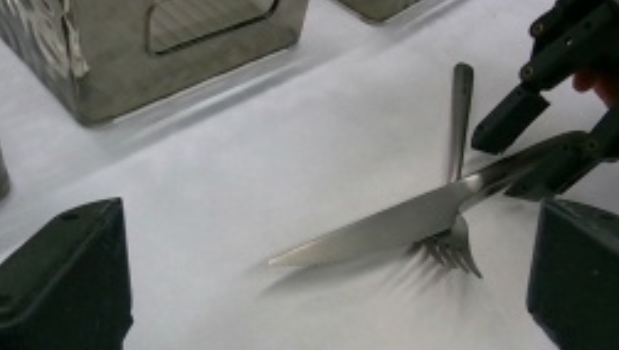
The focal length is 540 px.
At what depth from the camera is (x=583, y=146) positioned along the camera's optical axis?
0.845 ft

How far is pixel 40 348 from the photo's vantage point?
0.07 meters

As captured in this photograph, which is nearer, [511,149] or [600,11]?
[600,11]

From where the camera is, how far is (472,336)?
0.748 ft

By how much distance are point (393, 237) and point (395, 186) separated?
0.04m

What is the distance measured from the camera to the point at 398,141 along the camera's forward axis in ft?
0.99

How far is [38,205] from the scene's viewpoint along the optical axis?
223 millimetres

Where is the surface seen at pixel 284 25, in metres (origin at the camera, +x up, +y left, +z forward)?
(0.088, 0.015, 0.317)

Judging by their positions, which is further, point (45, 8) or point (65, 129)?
point (65, 129)

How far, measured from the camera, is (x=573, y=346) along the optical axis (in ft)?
0.29

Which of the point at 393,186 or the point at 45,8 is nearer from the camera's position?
the point at 45,8

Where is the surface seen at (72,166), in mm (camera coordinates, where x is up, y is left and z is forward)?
(4, 108, 240)

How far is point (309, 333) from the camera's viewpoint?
0.21 m

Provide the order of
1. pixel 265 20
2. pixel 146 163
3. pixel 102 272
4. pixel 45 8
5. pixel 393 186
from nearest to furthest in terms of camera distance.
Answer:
1. pixel 102 272
2. pixel 45 8
3. pixel 146 163
4. pixel 393 186
5. pixel 265 20

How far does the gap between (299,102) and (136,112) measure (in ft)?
0.29

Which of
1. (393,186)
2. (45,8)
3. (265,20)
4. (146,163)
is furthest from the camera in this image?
(265,20)

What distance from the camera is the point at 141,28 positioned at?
0.778ft

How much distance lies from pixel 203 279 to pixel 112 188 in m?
0.06

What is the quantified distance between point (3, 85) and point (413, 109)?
8.84 inches

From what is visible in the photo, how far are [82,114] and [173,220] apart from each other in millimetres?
71

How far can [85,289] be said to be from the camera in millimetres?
78

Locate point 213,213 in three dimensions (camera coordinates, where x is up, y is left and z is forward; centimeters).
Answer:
(-1.7, 4.4, 24.1)

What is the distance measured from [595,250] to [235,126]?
21.8 centimetres
